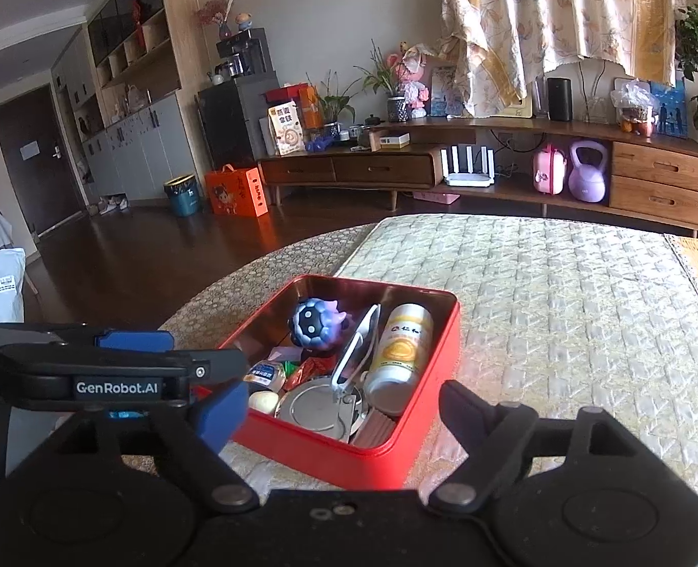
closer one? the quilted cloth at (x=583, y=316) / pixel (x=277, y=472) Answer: pixel (x=277, y=472)
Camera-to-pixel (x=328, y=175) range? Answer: about 207.3 centimetres
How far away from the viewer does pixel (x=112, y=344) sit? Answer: about 19.8 centimetres
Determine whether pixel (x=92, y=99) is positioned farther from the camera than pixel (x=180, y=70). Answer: yes
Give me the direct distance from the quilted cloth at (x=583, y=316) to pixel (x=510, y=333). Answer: about 9.4 centimetres
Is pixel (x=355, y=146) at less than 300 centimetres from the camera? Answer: yes
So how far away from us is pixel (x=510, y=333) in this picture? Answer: about 36.4 centimetres
